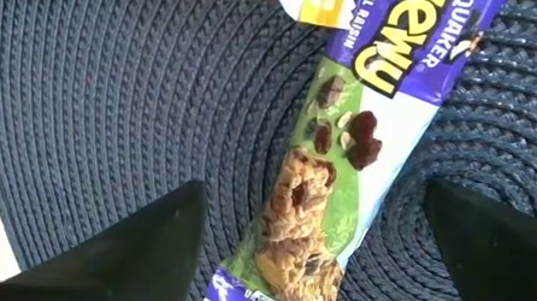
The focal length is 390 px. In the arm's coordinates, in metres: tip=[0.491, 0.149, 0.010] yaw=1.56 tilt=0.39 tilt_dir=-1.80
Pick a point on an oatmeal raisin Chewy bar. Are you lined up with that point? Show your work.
Oatmeal raisin Chewy bar: pixel (355, 139)
Spot straight below the gripper: (321, 192)
Offset right in the picture ≈ 0.010 m
Offset up in the picture ≈ 0.019 m
Picture right, in the arm's axes = (cos(yaw), sin(yaw)) = (cos(1.56), sin(1.56)) = (0.011, 1.000)
Picture up, in the arm's axes = (-sin(yaw), cos(yaw)) = (-1.000, 0.011)
Move = offset right × picture right + offset up × picture up = 0.010 × (0.011, 1.000) + 0.019 × (-1.000, 0.011) = (-0.019, 0.010) m
Goal = tip + move = (0.491, 0.149) + (-0.019, 0.010) = (0.472, 0.159) m
Length of the move = √((-0.019)² + 0.010²) = 0.021 m
Lined up (within 0.02 m)? 0.021 ≥ 0.02, so no
